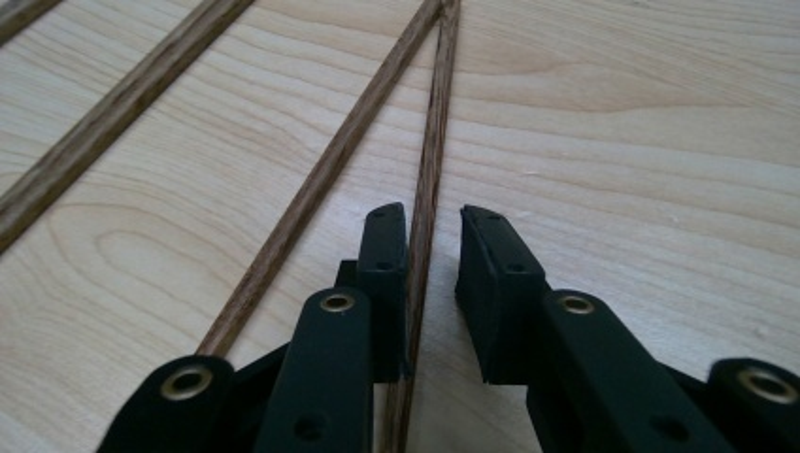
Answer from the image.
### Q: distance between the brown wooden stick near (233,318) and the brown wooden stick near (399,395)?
4.9 cm

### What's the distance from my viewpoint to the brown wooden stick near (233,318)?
11.1 cm

